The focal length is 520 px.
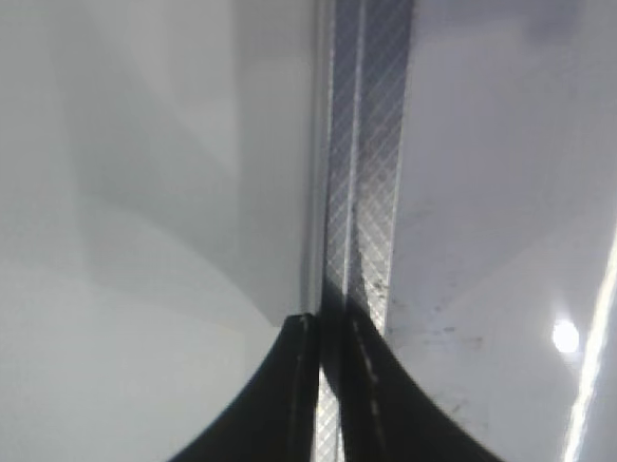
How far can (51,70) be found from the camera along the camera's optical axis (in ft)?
0.347

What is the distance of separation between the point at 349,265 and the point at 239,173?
36mm

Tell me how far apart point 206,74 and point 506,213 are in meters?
0.081

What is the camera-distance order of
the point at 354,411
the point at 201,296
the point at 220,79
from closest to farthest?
1. the point at 354,411
2. the point at 220,79
3. the point at 201,296

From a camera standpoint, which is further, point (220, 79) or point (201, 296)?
point (201, 296)

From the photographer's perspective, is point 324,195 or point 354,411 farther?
point 324,195

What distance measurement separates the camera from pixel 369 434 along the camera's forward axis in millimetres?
75

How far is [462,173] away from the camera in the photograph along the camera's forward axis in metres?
0.126

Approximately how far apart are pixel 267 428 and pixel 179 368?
7.3 cm

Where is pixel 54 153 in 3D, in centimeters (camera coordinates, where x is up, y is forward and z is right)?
(1.7, 11.3, -5.4)

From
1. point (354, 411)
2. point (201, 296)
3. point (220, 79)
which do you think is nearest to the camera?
point (354, 411)

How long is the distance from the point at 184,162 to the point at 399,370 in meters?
0.065

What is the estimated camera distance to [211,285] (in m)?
0.133

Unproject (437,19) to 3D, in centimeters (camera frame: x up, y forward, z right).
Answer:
(4.5, 11.0, 2.8)

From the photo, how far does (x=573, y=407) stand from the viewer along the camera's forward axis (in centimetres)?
16.5

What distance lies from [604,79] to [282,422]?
4.24 inches

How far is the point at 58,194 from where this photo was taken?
0.116 metres

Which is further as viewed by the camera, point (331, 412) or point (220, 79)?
point (331, 412)

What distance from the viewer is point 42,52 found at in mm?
104

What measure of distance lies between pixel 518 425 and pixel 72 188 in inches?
5.70

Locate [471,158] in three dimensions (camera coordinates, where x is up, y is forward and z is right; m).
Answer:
(0.018, 0.125, 0.040)

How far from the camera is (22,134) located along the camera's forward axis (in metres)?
0.110

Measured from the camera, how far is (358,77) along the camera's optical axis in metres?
0.114
